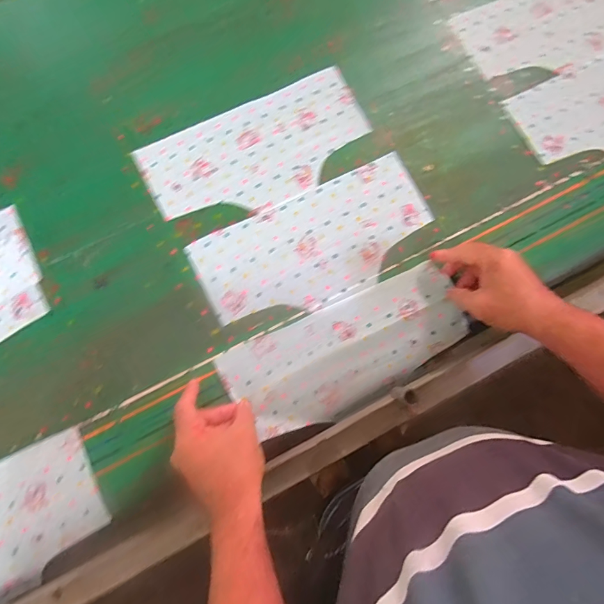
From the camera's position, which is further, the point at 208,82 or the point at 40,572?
the point at 208,82

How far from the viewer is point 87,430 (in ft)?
1.638

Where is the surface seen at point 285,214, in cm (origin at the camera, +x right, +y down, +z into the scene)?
(-2.4, -12.3, 56.7)

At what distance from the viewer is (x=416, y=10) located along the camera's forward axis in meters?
0.648

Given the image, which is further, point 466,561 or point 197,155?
point 197,155

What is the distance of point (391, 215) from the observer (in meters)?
0.572

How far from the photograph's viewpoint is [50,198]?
22.18 inches

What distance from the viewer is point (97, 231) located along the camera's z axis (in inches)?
21.86

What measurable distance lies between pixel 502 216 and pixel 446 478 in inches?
15.17

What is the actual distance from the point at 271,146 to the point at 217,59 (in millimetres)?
163

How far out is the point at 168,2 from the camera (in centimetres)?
63.9

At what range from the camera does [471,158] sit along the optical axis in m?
0.596

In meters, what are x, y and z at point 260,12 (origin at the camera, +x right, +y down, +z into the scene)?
(-0.064, -0.449, 0.627)

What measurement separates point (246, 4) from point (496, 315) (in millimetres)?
597

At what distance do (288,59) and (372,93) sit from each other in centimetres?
13.7

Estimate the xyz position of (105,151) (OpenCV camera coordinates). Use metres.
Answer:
(-0.283, -0.216, 0.581)

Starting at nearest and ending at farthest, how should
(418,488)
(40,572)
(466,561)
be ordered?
(466,561) < (418,488) < (40,572)

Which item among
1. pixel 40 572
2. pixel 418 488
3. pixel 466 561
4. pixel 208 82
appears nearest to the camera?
pixel 466 561

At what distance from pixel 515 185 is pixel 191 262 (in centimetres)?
48.0

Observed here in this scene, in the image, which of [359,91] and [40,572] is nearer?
[40,572]

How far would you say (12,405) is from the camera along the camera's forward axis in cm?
50.6

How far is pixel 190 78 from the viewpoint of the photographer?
1.992ft

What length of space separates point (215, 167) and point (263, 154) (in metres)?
0.073
